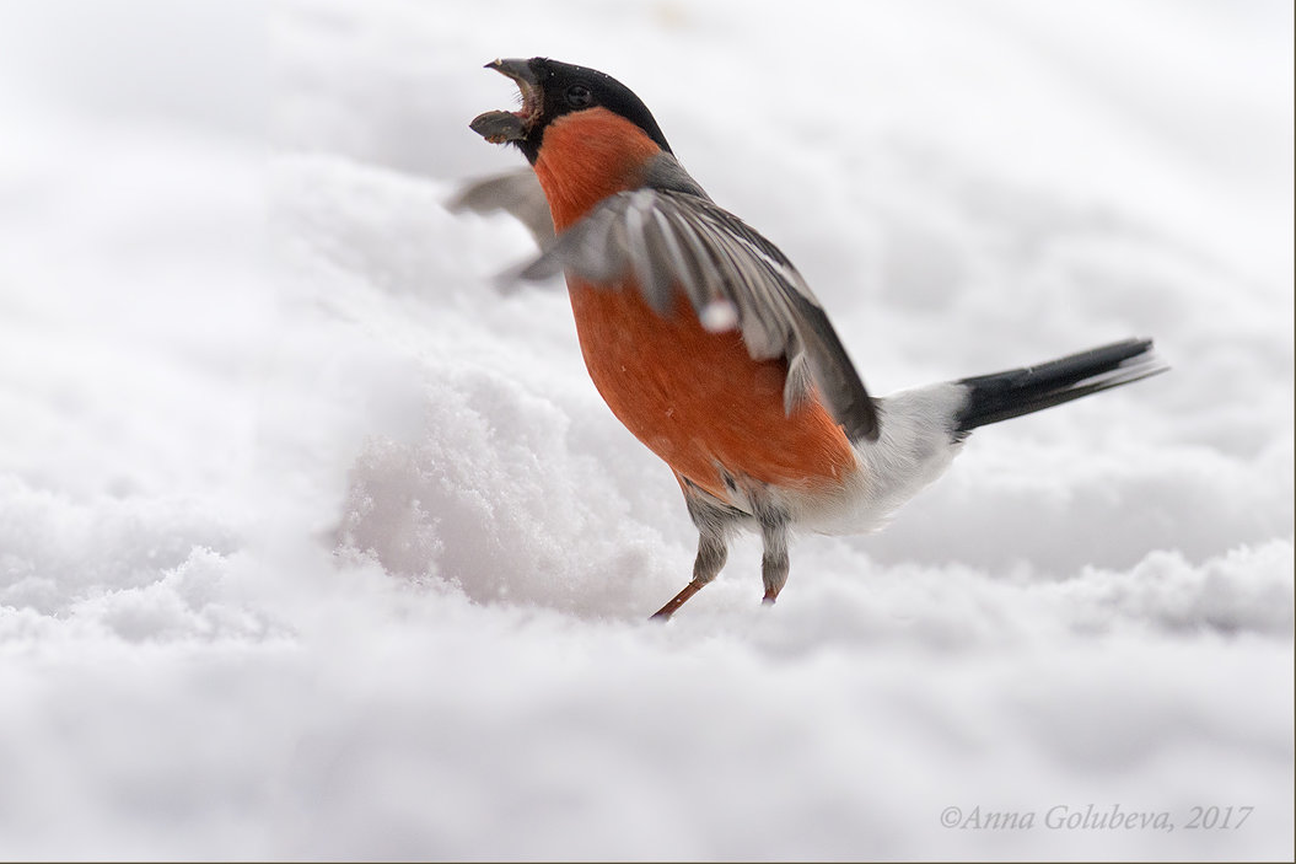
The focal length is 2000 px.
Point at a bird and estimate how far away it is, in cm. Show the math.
Location: (731, 336)
Opposite edges: (472, 123), (920, 488)
Apparent size = sqrt((920 - 472)^2 + (488 - 123)^2) = 578 px
Actual size: about 12.3 cm
Depth = focal length * actual size / apparent size = 2000 * 12.3 / 578 = 42.6 cm
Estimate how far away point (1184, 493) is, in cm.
54.7
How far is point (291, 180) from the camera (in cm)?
59.9
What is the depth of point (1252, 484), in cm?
55.8
